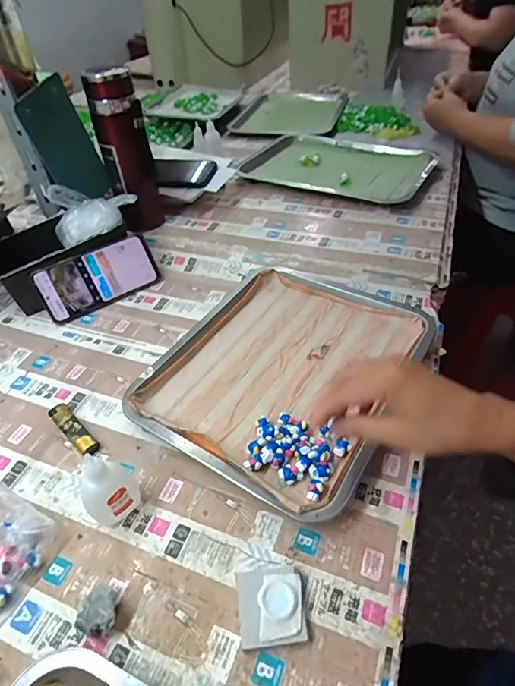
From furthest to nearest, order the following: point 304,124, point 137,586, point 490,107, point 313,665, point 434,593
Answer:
point 304,124 > point 434,593 > point 490,107 > point 137,586 > point 313,665

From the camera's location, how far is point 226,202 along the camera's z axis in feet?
2.48

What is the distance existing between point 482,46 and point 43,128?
112.7 cm

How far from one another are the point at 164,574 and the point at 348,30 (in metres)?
1.18

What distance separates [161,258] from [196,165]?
20.5 centimetres

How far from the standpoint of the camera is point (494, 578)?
0.93 meters

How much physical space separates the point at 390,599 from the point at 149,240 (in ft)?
1.90

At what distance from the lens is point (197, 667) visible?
0.30 meters

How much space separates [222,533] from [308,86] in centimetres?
116.4

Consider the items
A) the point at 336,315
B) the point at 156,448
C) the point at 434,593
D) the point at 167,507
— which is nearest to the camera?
the point at 167,507

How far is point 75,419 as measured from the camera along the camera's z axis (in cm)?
46.1

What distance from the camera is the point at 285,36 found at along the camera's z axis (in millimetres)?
1202

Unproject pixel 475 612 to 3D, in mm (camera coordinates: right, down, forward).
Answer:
(457, 565, 887)

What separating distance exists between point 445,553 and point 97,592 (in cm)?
89.4

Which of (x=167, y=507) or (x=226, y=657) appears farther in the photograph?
(x=167, y=507)

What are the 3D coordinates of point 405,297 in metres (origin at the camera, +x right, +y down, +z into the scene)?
(0.197, -0.061, 0.565)

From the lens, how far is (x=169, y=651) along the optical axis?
31.2cm

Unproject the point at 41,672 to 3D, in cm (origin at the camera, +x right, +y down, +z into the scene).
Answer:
(-14.7, 22.5, 28.9)

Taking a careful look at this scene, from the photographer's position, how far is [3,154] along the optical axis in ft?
2.51

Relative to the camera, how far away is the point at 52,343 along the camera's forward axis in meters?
0.56

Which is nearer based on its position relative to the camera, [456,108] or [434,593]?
[456,108]

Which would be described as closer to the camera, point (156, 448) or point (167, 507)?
point (167, 507)

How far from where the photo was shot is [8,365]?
53.4 cm
